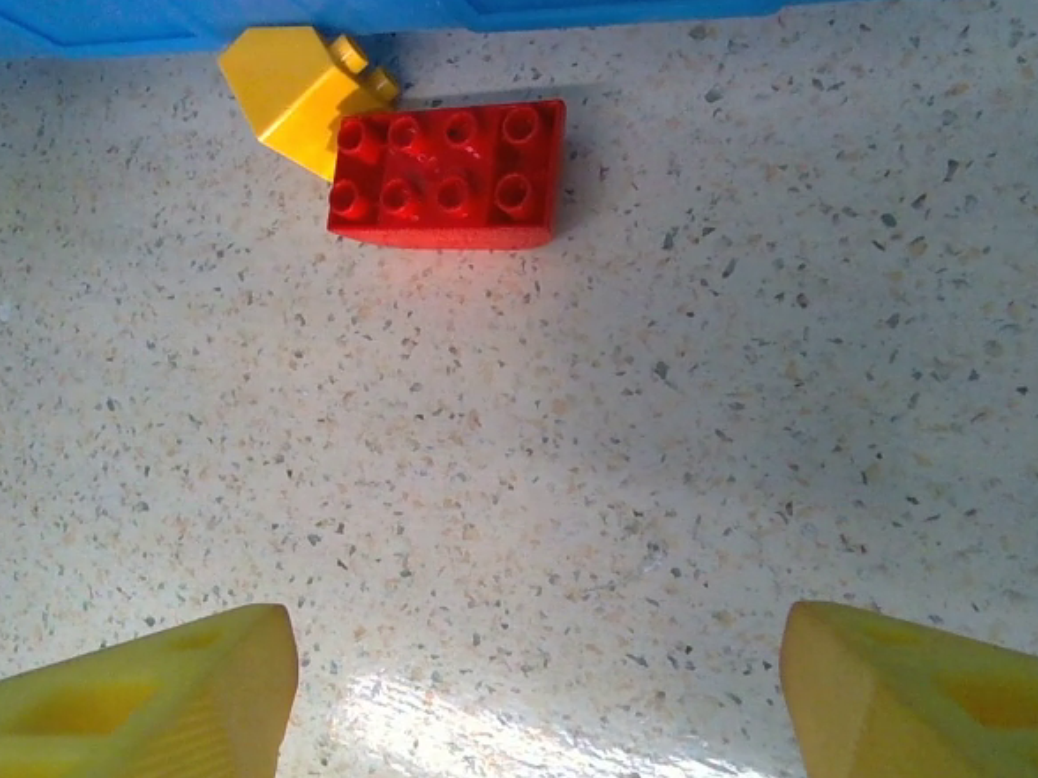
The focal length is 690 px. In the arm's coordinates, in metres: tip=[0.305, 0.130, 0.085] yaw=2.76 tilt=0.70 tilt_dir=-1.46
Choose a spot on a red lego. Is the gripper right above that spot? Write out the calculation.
Red lego: at (443, 177)
Going straight down, the gripper lands at: (653, 571)
Gap right in the image: about -0.045 m
Gap up in the image: about 0.096 m
Image right, in the arm's axes = (cos(yaw), sin(yaw)) = (cos(2.76), sin(2.76)) = (-0.928, 0.372)
Image up, in the arm's axes = (-sin(yaw), cos(yaw)) = (-0.372, -0.928)
Move = gap right * image right + gap up * image up = -0.045 * (-0.928, 0.372) + 0.096 * (-0.372, -0.928) = (0.006, -0.106) m
New position = tip + move = (0.305, 0.130) + (0.006, -0.106) = (0.311, 0.024) m
Length of the move = sqrt(0.006^2 + (-0.106)^2) = 0.106 m
Lined up (within 0.02 m)? 0.106 >= 0.02, so no
